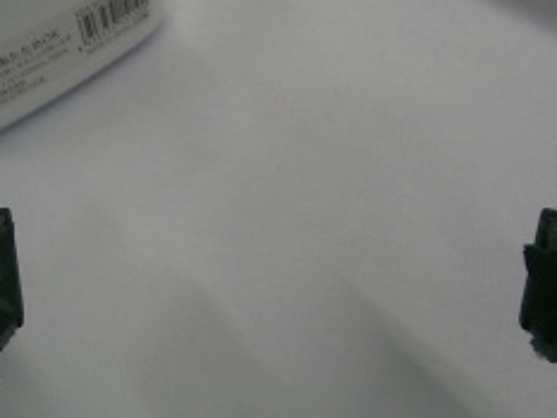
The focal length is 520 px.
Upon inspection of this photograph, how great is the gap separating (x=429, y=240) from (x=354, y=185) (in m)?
0.025

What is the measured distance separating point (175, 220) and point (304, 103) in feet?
0.192

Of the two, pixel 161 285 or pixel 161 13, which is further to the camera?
pixel 161 13

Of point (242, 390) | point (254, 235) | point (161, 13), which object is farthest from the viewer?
point (161, 13)

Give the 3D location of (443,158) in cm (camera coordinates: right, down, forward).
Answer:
(4.9, -1.5, 16.2)

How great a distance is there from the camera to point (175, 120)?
0.161 m

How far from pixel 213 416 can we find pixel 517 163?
114 millimetres

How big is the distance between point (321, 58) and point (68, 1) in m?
0.085

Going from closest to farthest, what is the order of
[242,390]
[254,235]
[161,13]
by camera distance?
[242,390], [254,235], [161,13]

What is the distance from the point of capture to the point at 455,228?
0.150 meters

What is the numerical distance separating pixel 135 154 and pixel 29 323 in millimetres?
57

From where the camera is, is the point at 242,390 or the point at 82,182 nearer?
the point at 242,390

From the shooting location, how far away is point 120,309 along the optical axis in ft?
0.426

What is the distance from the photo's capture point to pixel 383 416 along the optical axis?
124 millimetres

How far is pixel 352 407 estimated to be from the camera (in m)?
0.124

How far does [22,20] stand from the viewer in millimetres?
130

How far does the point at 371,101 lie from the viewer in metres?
0.171

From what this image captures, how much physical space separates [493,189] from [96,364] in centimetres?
11.9

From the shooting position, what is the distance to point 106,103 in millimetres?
162

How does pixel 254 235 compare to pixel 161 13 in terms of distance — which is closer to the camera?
pixel 254 235

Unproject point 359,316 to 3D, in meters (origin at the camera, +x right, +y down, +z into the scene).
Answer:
(0.020, 0.027, 0.135)

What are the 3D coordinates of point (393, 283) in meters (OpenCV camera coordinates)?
(0.030, 0.019, 0.140)

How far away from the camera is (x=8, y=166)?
0.148 meters
